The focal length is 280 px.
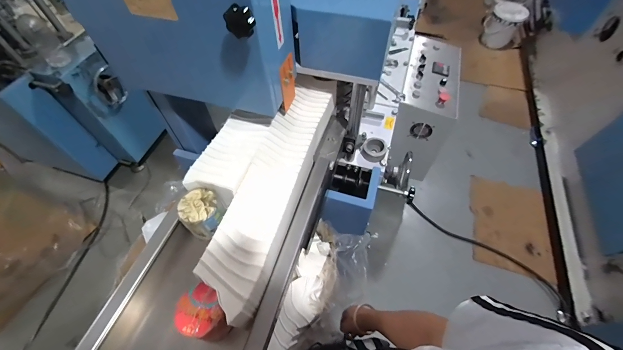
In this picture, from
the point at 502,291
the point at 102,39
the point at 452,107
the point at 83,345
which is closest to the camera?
the point at 83,345

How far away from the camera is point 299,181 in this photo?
1.929ft

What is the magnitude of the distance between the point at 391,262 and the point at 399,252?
0.072m

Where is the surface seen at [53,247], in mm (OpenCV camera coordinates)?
(-1187, 335, 1276)

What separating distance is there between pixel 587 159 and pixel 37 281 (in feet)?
8.546

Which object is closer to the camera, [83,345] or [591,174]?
[83,345]

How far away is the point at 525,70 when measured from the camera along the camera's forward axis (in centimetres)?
208.0

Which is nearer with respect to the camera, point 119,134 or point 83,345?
point 83,345

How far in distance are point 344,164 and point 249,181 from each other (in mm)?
415

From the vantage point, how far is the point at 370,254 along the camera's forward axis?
145.6 centimetres

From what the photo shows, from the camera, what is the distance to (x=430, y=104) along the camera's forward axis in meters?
1.096

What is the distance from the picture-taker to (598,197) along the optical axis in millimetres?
1318

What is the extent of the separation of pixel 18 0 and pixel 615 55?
9.168 feet

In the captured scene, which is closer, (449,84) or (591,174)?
(449,84)

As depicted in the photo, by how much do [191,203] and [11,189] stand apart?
1149mm

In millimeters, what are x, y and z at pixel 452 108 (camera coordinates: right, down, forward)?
(550, -262, 1083)

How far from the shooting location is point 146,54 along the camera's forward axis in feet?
1.926

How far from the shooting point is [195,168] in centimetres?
60.8

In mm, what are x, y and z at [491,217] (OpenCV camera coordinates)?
(996, 233, 1535)

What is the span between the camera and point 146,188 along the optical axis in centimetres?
168.2

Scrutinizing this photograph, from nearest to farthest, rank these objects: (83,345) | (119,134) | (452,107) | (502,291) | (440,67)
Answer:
1. (83,345)
2. (452,107)
3. (440,67)
4. (502,291)
5. (119,134)

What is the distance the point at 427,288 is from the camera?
141.8cm

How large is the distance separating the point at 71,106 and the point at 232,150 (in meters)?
1.225
